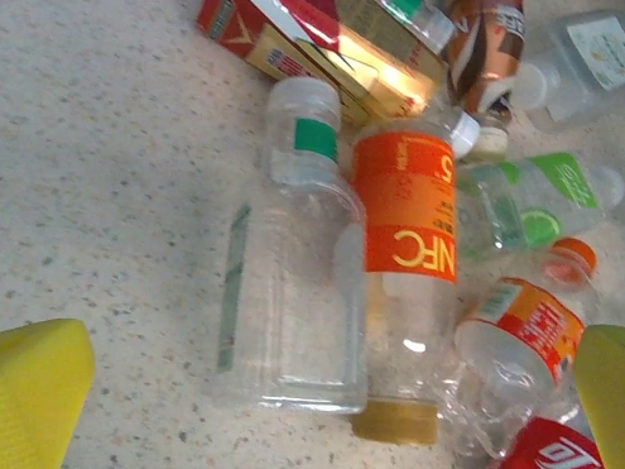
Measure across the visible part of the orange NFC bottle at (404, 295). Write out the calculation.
Real size ≈ 15.6 cm
Edges: (404, 119), (404, 443)
Apparent size = 443 - 119 = 324 px
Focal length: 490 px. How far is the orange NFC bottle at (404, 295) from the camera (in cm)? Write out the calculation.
Distance from the camera = focal length * real size / apparent size = 490 * 15.6 / 324 = 23.6 cm
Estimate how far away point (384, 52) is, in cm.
27.1
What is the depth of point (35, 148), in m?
0.231
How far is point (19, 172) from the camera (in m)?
0.224
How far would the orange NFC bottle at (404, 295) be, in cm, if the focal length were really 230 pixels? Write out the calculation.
Distance from the camera = focal length * real size / apparent size = 230 * 15.6 / 324 = 11.1 cm
